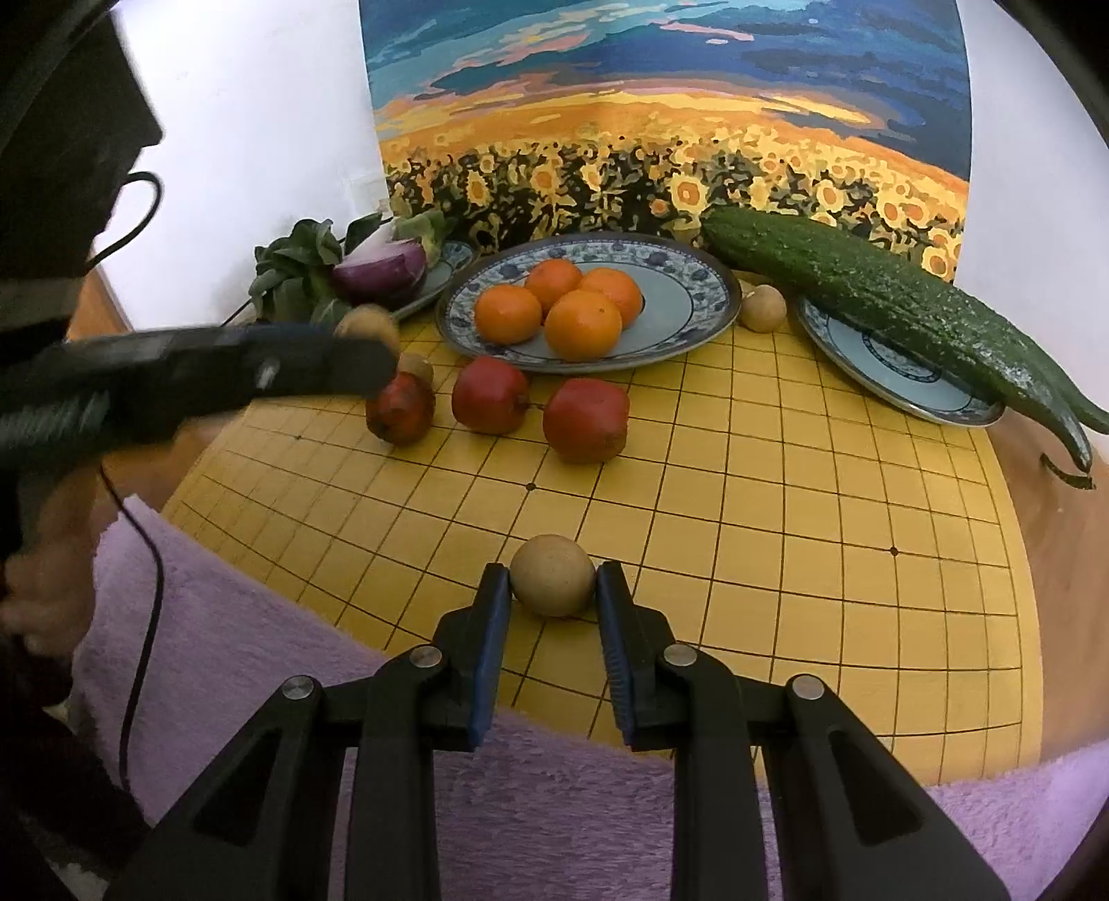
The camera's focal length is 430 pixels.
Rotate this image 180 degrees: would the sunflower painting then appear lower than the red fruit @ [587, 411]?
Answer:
Yes.
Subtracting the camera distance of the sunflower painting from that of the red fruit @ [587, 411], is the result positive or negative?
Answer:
Negative.
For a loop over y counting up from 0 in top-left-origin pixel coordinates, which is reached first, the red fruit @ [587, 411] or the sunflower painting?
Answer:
The sunflower painting.
